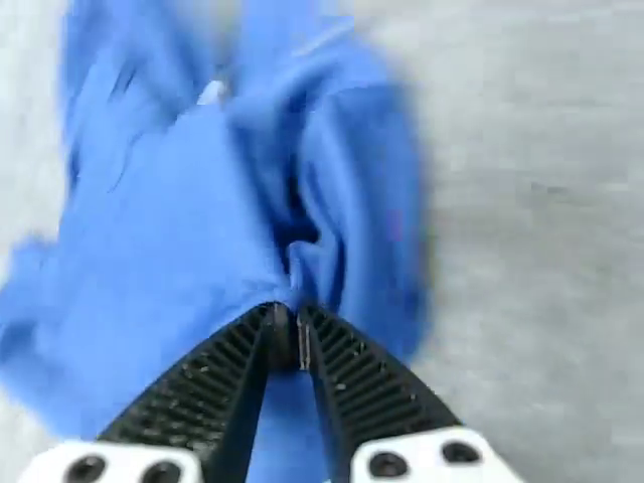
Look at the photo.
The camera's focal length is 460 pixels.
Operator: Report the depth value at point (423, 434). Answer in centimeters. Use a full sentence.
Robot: Relative to the camera, point (423, 434) sits at a depth of 7.9 centimeters.
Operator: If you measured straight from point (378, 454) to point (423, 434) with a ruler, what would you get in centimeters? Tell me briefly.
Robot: The straight-line distance between point (378, 454) and point (423, 434) is 1.0 centimeters.
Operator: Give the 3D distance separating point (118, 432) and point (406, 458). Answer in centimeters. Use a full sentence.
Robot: Taking depth into account, point (118, 432) and point (406, 458) are 5.0 centimeters apart.
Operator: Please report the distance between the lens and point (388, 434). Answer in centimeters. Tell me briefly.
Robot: Looking through the camera, point (388, 434) is about 8.2 centimeters away.
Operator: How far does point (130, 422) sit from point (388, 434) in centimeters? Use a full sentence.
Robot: In the real scene, point (388, 434) and point (130, 422) are separated by 4.7 centimeters, point to point.
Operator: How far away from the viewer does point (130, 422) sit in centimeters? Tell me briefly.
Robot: Point (130, 422) sits 8.4 centimeters from the camera.
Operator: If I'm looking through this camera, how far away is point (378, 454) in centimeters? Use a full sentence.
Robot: From where the picture was taken, point (378, 454) is about 7.5 centimeters away.
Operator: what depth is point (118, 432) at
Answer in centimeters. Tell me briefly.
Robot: The camera depth at point (118, 432) is 8.1 centimeters.
